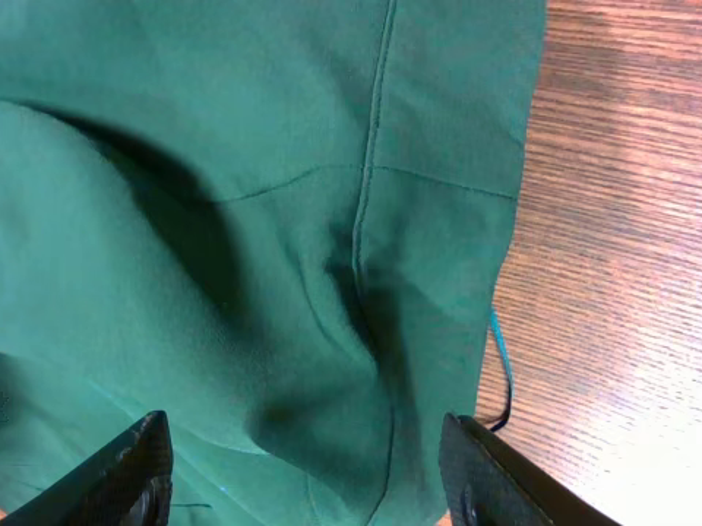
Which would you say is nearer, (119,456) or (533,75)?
(119,456)

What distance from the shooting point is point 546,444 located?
19.2cm

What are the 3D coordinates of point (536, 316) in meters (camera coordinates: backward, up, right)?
(-0.179, -0.020, 0.067)

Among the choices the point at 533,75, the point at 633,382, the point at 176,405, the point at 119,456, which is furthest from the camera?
the point at 176,405

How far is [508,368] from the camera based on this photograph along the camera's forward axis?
7.39 inches

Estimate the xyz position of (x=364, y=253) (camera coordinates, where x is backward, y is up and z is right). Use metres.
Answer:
(-0.177, 0.004, 0.005)

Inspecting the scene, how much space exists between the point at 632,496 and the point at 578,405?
0.138ft

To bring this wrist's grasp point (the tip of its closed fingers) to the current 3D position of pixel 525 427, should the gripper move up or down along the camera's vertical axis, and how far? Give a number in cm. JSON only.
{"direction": "down", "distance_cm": 3.1}

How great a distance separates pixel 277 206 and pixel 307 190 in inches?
0.61

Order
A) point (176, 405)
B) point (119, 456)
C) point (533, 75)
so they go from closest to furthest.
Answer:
point (119, 456), point (533, 75), point (176, 405)

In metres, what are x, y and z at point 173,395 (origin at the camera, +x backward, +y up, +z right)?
(-0.195, -0.056, -0.075)

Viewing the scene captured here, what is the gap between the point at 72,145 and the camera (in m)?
0.195

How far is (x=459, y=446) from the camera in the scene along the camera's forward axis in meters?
0.086

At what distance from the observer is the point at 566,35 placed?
0.492 feet

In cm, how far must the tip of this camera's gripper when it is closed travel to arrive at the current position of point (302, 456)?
10.5

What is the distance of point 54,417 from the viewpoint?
0.885 ft

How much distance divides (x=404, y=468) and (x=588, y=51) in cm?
16.3

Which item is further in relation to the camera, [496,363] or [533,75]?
[496,363]

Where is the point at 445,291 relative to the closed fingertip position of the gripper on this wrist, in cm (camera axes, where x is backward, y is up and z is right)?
(-8.2, 2.4, 4.1)

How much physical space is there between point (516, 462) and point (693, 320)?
5.00 inches

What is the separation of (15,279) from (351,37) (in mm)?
205

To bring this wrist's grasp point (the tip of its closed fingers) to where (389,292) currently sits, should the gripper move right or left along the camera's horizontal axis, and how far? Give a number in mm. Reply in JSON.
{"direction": "right", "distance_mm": 21}

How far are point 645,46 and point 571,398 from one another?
0.398 feet

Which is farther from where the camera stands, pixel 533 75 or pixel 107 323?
pixel 107 323

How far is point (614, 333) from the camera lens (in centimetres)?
17.2

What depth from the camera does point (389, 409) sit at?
190mm

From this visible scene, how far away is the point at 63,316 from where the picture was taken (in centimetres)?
21.9
